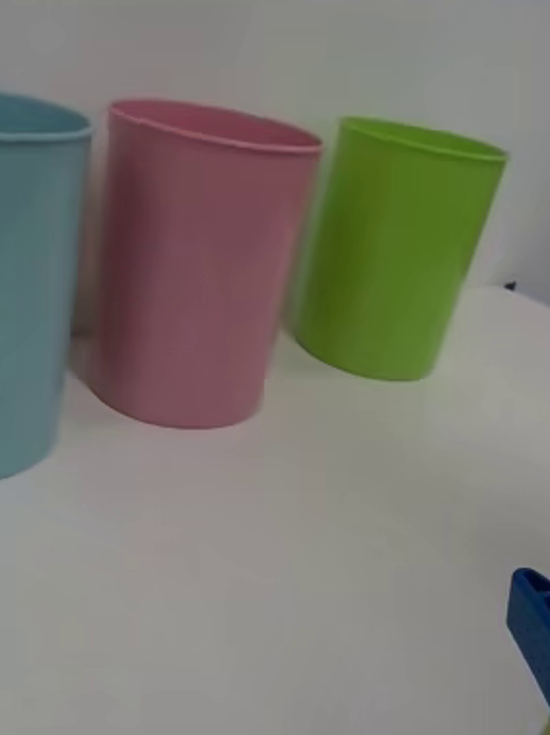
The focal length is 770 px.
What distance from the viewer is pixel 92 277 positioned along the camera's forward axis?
66.5 cm

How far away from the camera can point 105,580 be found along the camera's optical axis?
43.1cm

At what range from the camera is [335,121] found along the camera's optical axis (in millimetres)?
779

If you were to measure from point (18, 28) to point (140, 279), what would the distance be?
0.204 meters

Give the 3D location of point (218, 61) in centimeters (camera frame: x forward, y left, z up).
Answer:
(66.5, 5.0, 26.6)

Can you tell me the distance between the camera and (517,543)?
1.795 ft

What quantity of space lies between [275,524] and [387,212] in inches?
12.62

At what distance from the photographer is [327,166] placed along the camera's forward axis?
792 mm

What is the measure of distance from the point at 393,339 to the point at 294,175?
248 mm

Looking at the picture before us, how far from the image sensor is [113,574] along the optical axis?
43.7 centimetres

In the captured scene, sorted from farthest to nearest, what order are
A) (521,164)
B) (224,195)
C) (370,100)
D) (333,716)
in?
1. (521,164)
2. (370,100)
3. (224,195)
4. (333,716)

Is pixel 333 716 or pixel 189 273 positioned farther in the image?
pixel 189 273

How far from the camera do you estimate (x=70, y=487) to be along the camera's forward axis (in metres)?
0.503

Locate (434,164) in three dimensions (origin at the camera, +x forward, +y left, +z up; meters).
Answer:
(0.669, -0.136, 0.175)

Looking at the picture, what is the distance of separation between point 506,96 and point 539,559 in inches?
24.03

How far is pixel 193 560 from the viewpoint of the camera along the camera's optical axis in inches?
18.20

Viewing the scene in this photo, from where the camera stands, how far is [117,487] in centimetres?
51.6

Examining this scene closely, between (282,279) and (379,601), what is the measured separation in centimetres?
25.5

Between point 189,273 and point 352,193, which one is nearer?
point 189,273

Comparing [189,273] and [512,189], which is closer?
[189,273]

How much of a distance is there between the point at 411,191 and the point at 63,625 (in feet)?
1.537

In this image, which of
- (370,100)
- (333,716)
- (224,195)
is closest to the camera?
(333,716)

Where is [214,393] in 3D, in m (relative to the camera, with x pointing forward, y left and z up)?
(0.595, 0.048, -0.021)
